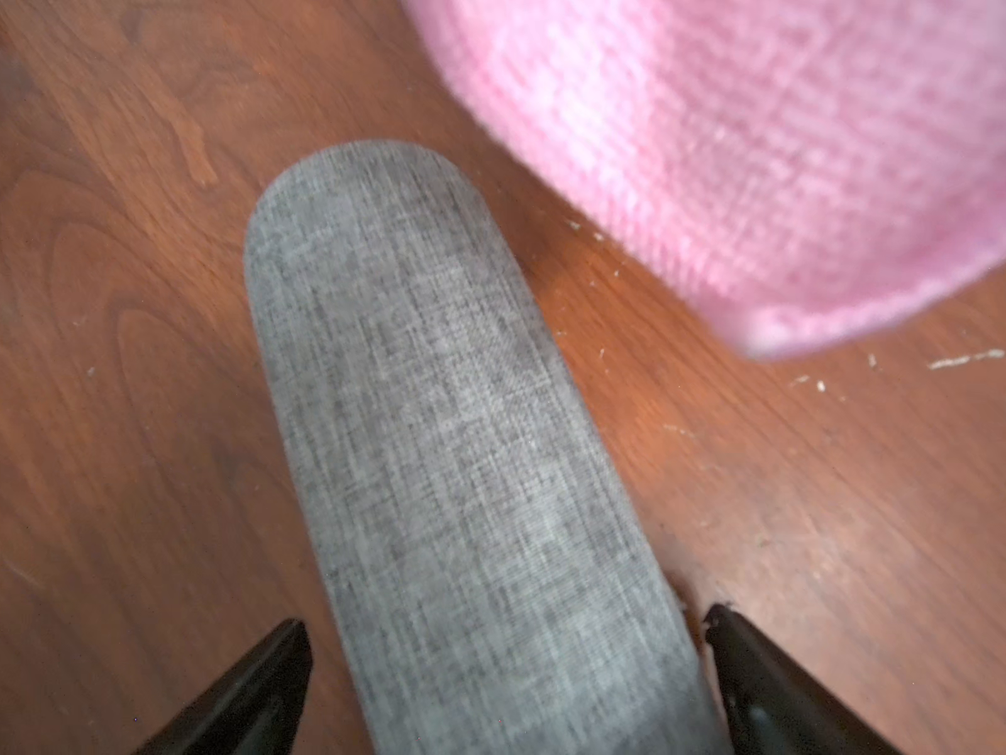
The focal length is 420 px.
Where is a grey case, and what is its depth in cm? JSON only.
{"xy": [442, 425], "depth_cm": 8.3}
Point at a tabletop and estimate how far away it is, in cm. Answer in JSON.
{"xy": [83, 326], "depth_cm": 13.1}
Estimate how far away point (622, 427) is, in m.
0.113
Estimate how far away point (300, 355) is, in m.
0.090
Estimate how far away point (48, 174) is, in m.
0.142
